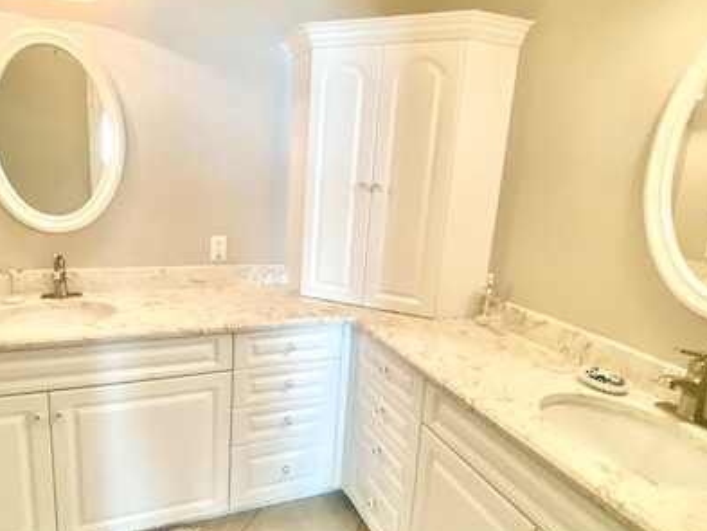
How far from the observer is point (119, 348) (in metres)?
1.54

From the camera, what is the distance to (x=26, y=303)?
5.75ft

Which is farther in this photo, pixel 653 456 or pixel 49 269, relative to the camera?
pixel 49 269

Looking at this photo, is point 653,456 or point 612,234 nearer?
point 653,456

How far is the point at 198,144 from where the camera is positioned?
6.74ft

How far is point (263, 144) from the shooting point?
217 centimetres

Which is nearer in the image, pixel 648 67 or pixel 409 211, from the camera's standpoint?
pixel 648 67

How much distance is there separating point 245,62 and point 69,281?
4.06ft

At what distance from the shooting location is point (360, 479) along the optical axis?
6.27 feet

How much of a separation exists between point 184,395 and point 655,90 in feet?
5.97

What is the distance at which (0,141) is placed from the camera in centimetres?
172

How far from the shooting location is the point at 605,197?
160 centimetres

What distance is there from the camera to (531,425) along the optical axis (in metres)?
1.17

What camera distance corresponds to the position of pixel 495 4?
2.00m

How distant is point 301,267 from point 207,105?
0.84 meters

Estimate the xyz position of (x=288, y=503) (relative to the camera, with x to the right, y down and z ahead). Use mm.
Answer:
(-298, 1045, 2034)

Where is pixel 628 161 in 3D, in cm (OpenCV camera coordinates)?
(84, -32, 153)

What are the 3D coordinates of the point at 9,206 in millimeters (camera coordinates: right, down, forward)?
(-1388, -239, 1754)

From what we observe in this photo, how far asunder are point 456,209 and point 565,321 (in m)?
0.57

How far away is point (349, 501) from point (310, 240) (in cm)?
117

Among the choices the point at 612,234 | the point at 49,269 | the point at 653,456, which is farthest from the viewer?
the point at 49,269

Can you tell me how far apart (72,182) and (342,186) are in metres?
1.13

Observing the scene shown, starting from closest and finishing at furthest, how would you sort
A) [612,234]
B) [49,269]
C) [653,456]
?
[653,456] < [612,234] < [49,269]
